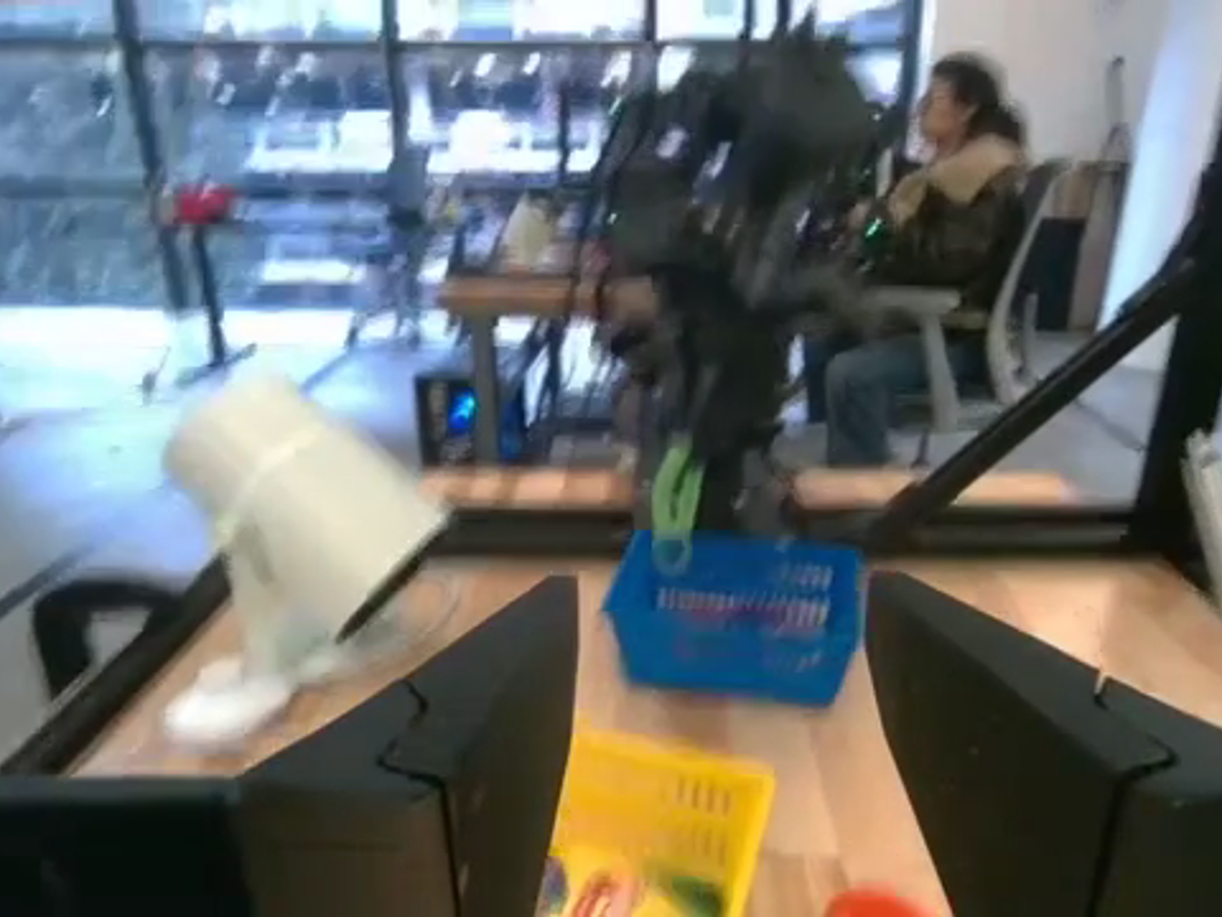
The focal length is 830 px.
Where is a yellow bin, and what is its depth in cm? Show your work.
Location: (665, 806)
Opposite edges: (647, 870), (678, 749)
Apparent size = √((678 − 647)² + (870 − 749)²) = 125 px
Actual size ≈ 5.8 cm
Depth = focal length × actual size / apparent size = 830 × 5.8 / 125 = 38.5 cm
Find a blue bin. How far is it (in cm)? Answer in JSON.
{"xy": [698, 635], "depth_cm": 47.6}
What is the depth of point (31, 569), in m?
2.365
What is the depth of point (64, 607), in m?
0.535
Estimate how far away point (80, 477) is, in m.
2.995
